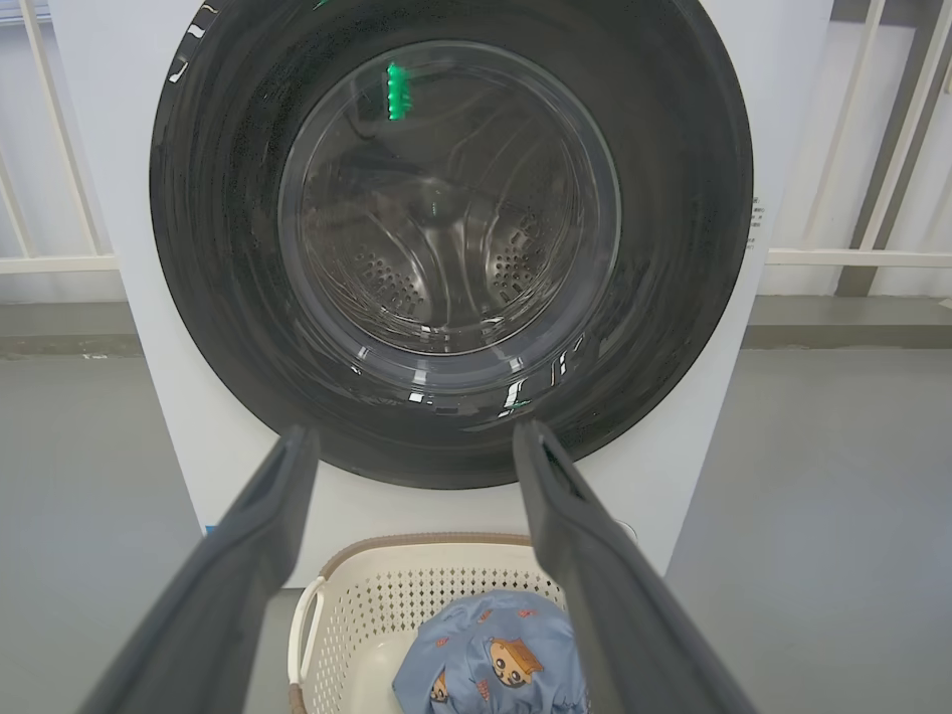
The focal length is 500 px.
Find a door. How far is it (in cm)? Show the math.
Location: (693, 202)
Edges: (157, 244), (745, 244)
Size in pixels = 745 - 157 = 588 px
Real size ≈ 47.8 cm
Distance = focal length × real size / size in pixels = 500 × 47.8 / 588 = 40.6 cm
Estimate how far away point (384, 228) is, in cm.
47.2
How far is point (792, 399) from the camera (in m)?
1.09
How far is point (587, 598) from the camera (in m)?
0.07
